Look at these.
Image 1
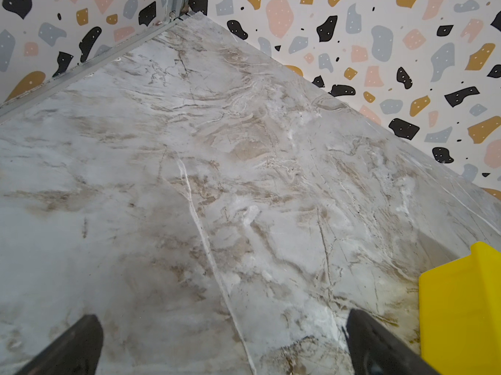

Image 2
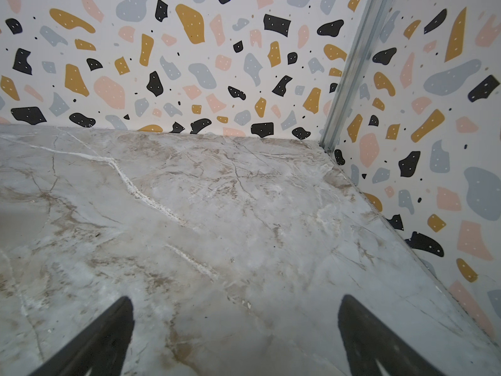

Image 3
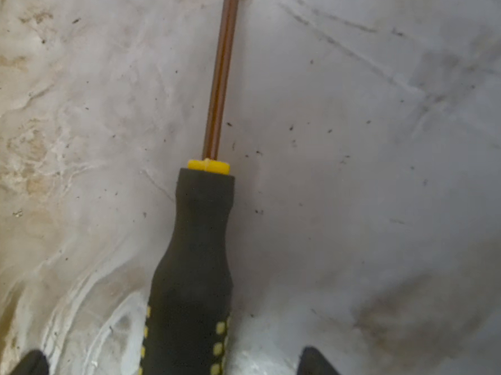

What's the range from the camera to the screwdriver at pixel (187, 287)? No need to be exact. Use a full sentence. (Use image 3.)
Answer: The camera's distance to the screwdriver at pixel (187, 287) comes out to 11 cm.
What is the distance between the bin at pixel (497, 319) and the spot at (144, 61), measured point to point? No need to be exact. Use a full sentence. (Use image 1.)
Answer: The actual distance between the bin at pixel (497, 319) and the spot at (144, 61) is close to 44 cm.
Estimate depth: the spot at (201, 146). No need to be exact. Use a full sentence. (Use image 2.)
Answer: The z-distance from the camera to the spot at (201, 146) is 41 cm.
